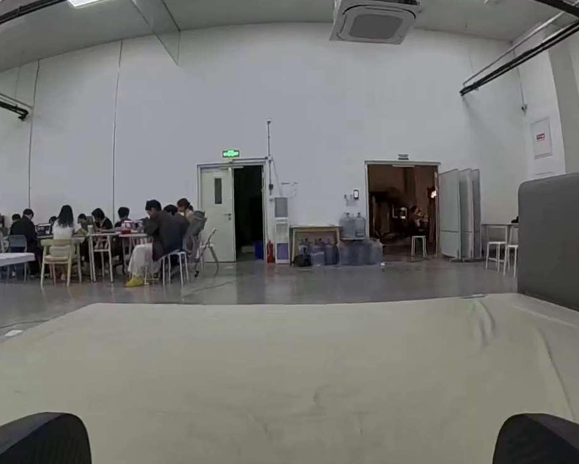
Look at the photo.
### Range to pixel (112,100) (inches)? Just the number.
277.7

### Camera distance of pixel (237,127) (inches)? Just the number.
281.7

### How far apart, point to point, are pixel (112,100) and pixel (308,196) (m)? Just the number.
4.914

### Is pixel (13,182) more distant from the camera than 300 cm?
Yes.

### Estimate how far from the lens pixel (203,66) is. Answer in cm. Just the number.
709.5

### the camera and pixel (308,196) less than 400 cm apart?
No.

